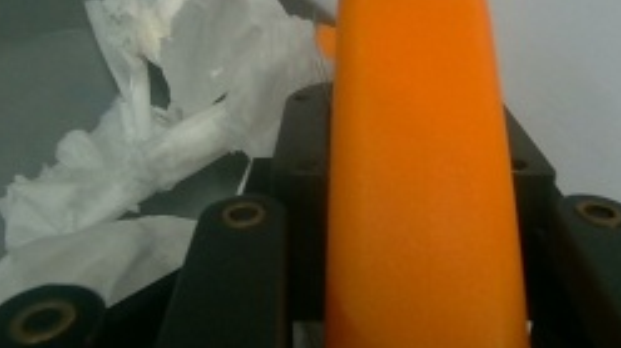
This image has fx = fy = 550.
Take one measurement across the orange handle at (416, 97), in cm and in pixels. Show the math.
Physical size: about 2.4 cm
Endpoints: (334, 97), (499, 97)
Apparent size = 499 - 334 = 165 px
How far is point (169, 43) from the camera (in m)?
0.146
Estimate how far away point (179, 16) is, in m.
0.148
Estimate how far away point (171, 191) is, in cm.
13.5
